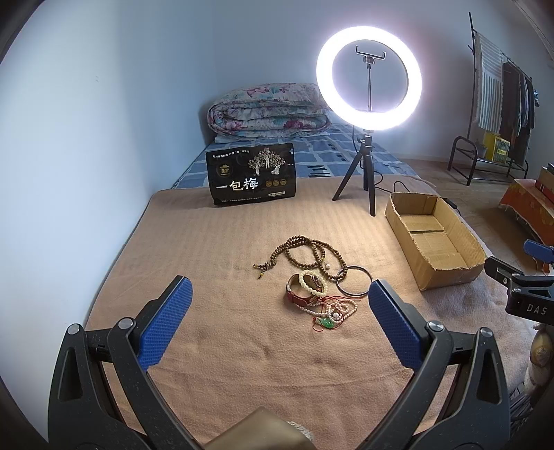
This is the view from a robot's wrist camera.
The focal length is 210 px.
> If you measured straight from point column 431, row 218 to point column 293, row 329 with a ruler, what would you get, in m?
0.469
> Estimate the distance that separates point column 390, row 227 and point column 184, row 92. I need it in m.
1.031
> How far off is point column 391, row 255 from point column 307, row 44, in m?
1.633
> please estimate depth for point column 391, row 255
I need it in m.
0.397
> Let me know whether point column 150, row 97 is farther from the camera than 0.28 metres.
Yes.
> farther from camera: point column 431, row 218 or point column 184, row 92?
point column 184, row 92
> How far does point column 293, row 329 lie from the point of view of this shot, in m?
0.293
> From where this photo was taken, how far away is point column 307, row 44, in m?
1.219
